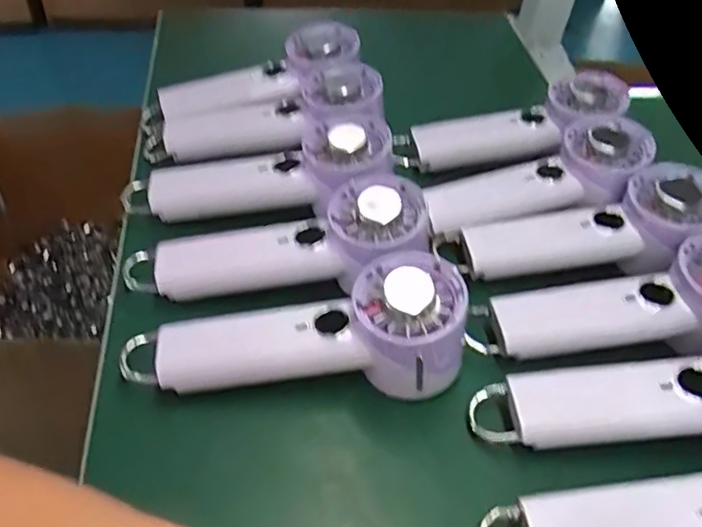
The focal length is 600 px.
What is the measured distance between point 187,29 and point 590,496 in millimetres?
635

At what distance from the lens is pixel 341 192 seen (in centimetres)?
38.9

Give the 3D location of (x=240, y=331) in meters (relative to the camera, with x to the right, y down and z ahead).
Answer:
(-0.063, 0.039, 0.344)

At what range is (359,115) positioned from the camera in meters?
0.443

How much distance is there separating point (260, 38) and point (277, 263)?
0.521 metres

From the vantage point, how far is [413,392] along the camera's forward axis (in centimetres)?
34.6

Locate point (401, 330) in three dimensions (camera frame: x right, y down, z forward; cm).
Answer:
(2.7, 3.5, 31.8)

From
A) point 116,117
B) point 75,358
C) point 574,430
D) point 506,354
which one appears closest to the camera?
point 574,430

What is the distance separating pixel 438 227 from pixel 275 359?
162mm

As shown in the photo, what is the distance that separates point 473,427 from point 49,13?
1920mm

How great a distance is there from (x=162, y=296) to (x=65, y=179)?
0.778m

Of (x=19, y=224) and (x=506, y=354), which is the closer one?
(x=506, y=354)

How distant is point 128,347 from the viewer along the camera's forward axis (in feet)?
1.142

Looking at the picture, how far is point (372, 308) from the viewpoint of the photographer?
1.094ft

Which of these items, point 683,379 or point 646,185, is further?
point 646,185

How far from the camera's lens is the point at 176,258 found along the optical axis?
38.4 cm

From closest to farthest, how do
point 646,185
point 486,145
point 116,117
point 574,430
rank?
point 574,430, point 646,185, point 486,145, point 116,117

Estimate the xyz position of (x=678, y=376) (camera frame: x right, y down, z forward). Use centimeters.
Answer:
(18.0, 6.2, 33.1)

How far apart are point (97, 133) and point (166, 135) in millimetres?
559

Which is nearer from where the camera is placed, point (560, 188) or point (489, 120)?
point (560, 188)

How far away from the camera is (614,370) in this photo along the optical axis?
0.339 meters

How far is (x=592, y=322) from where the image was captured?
370mm

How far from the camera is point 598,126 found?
1.483ft
